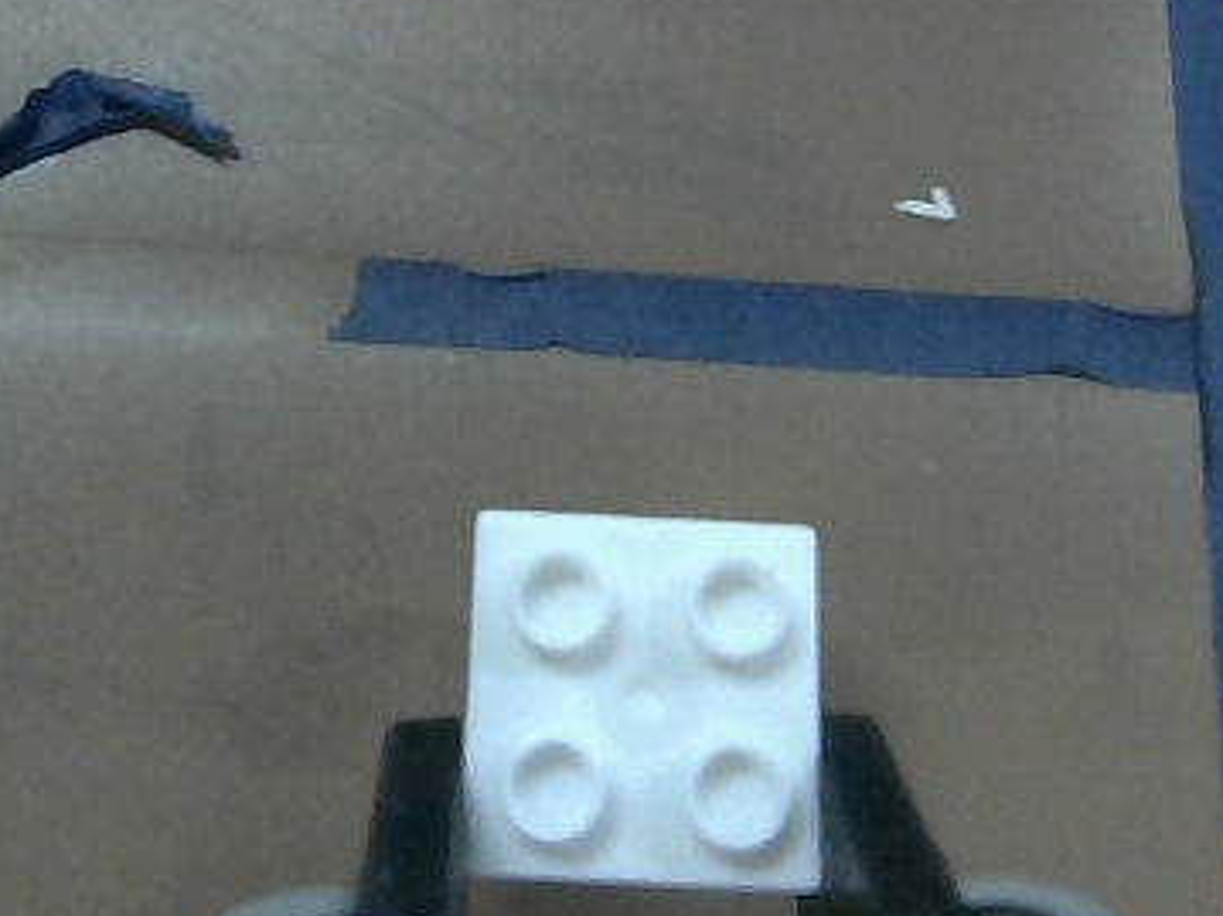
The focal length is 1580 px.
Q1. I'd like the distance from the camera to the block at (638,723). Measure in cm. Number only.
A1. 14.1

Q2. Check whether the width of the block at (638,723) is under 5 centimetres. (yes/no)
A2. Yes

